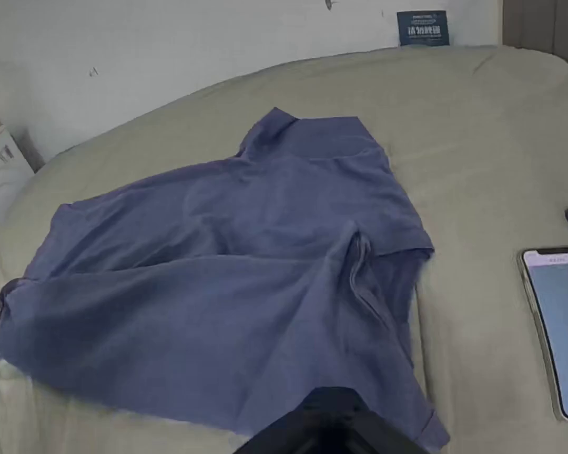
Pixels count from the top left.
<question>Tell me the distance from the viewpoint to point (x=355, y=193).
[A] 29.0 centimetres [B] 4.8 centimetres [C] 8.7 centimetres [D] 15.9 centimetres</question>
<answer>A</answer>
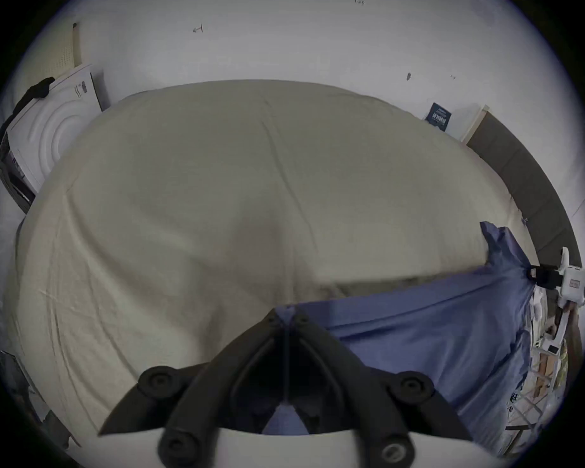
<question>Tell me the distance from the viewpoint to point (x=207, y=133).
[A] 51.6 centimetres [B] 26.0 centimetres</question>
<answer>B</answer>
